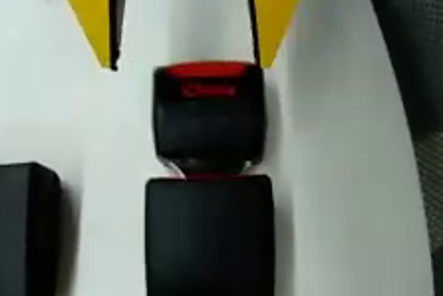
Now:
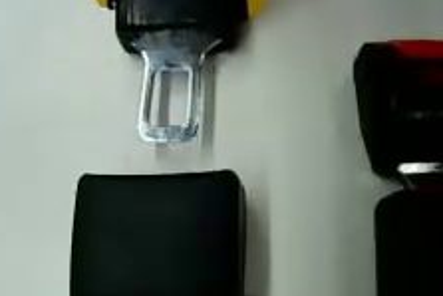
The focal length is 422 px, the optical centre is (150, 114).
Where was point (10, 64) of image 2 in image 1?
out of view
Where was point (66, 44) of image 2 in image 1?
out of view
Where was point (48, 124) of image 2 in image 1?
out of view
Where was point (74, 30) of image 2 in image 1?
out of view
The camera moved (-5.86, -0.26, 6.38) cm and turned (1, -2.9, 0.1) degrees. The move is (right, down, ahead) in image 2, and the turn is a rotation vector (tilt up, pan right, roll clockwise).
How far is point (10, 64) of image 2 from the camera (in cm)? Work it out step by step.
Same point in image 1: out of view, so can't triangulate
Depth by eye ≈ 18.9 cm
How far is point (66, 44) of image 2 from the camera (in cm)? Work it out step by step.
Same point in image 1: out of view, so can't triangulate
Depth by eye ≈ 18.6 cm
